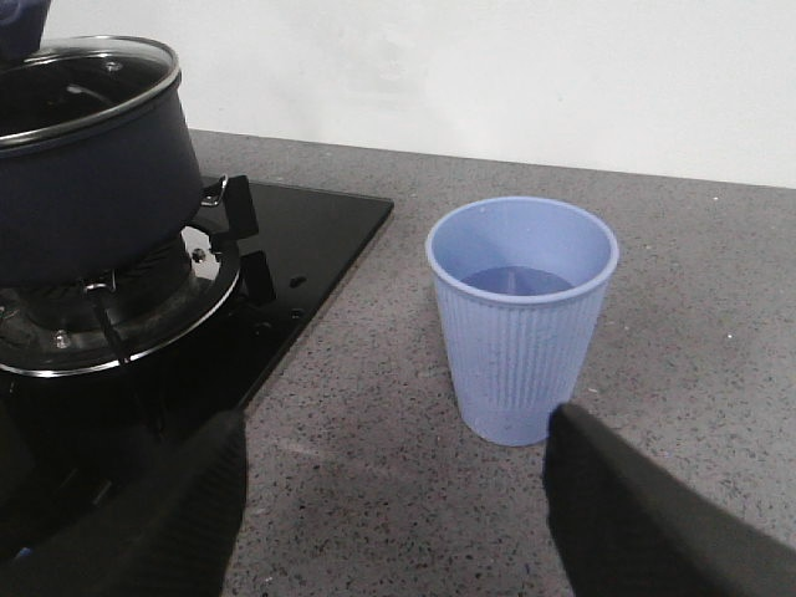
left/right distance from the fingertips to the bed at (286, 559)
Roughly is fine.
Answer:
No bed in view, so I can't say.
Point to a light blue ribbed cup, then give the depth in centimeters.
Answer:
(522, 317), 24 cm
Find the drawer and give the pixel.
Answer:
This photo doesn't show any drawer.
